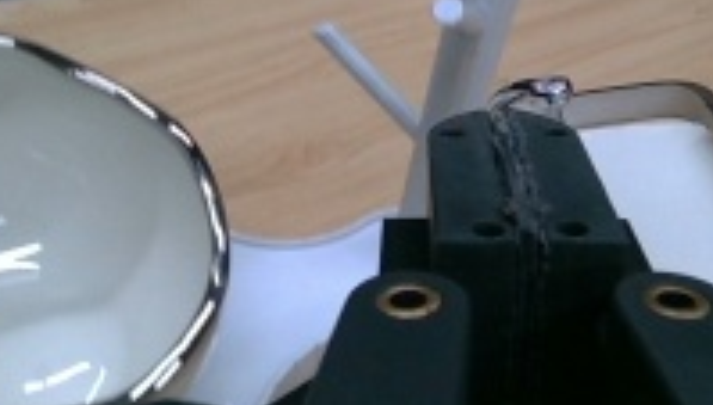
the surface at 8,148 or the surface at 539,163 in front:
surface at 539,163
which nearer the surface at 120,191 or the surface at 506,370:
surface at 506,370
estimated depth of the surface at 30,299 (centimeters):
27.2
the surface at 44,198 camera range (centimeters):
26.4
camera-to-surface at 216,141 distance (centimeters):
37.0
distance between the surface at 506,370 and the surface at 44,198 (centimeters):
21.6
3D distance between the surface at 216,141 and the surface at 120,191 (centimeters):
10.7
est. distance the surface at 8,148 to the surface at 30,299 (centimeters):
5.2
